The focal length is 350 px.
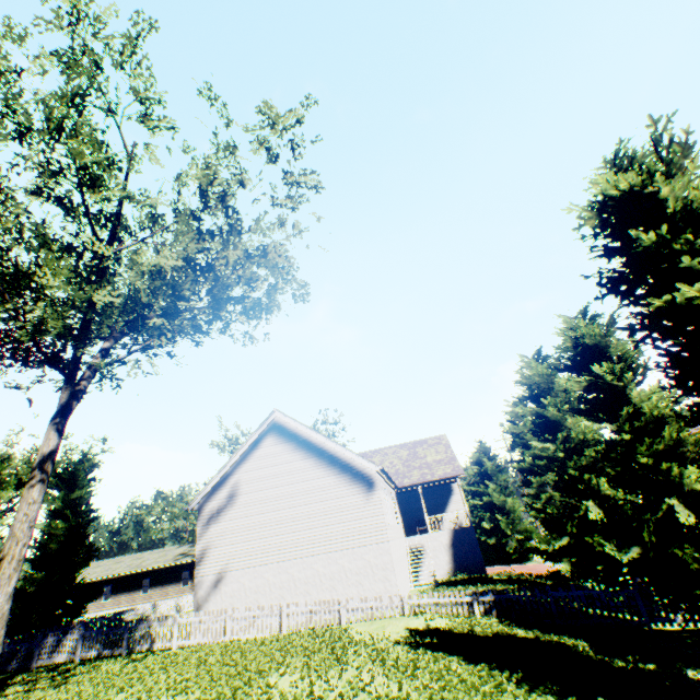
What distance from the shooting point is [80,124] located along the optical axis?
32.4 ft

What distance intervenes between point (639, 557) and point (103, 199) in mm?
20051

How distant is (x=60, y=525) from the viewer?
2317cm

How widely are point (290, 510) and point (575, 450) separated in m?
14.2

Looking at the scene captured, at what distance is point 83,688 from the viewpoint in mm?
11398

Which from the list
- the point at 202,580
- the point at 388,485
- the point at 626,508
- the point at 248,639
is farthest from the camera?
the point at 388,485

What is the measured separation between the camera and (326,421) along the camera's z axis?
44.8 m

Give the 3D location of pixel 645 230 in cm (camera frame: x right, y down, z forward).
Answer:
(757, -306, 895)

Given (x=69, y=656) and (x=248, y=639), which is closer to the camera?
(x=248, y=639)

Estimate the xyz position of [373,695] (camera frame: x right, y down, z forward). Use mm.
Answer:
(513, 7529, 7637)

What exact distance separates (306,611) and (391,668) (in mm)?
7690

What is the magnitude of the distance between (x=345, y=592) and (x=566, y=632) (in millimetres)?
9016

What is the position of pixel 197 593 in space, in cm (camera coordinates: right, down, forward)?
(-767, 1223, 1759)

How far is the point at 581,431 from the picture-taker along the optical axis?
16.2 meters

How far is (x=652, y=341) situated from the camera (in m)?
8.02

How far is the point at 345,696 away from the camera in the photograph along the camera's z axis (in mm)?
7539

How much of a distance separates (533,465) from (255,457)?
16671mm

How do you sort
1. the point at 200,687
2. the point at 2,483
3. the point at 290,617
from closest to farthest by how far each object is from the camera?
the point at 200,687, the point at 290,617, the point at 2,483

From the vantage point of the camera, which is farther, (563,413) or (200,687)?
(563,413)

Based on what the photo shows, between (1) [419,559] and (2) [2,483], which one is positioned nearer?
(1) [419,559]

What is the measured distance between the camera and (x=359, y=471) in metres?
18.6

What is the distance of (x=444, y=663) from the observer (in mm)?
9023

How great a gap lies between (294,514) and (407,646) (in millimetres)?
9095
